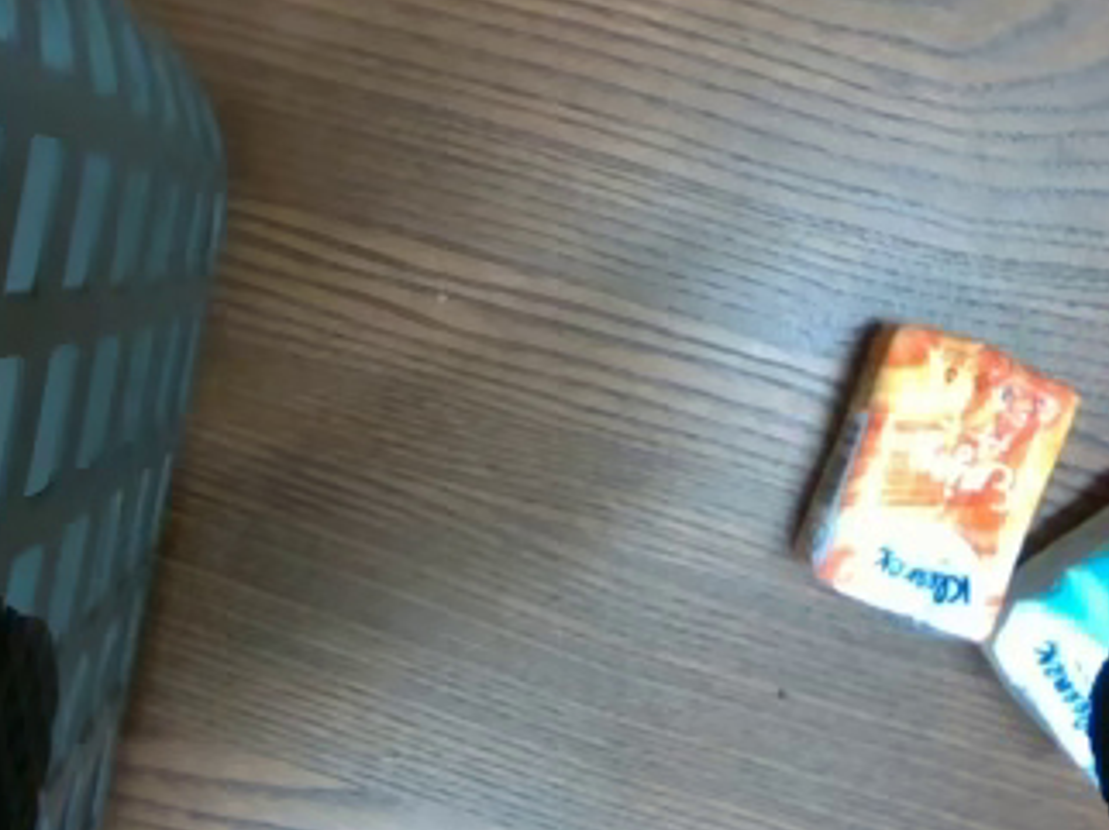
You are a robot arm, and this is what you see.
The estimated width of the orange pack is 55 millimetres.
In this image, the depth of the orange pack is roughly 305 millimetres.
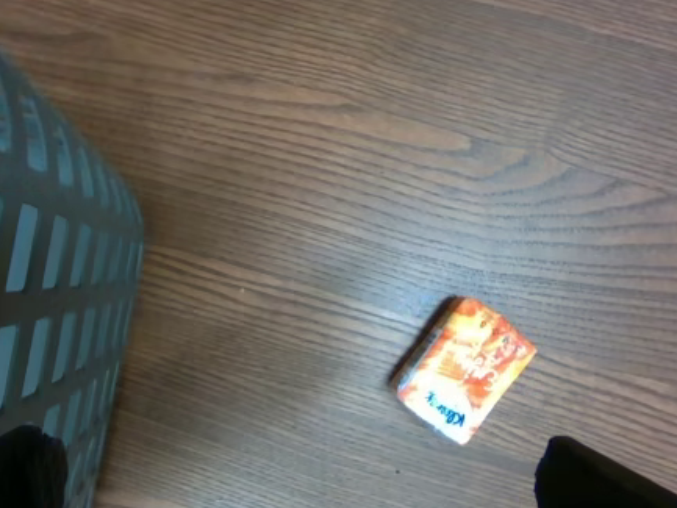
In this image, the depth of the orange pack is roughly 304 millimetres.
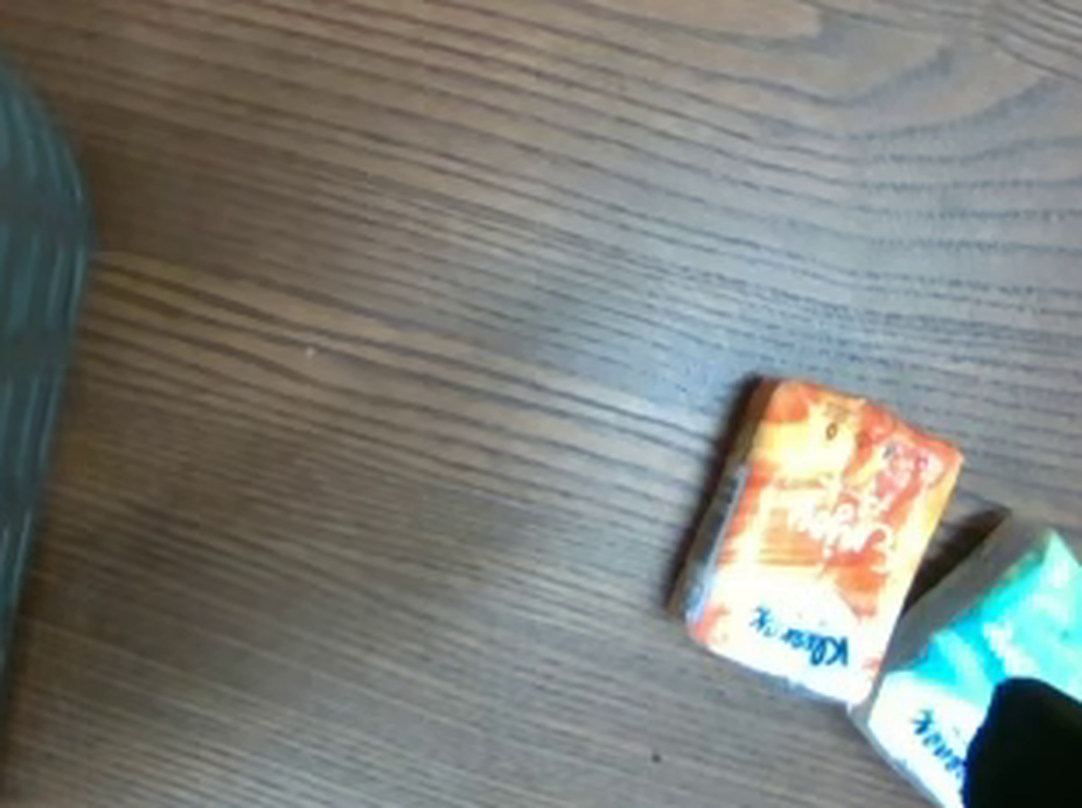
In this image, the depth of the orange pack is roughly 303 millimetres.
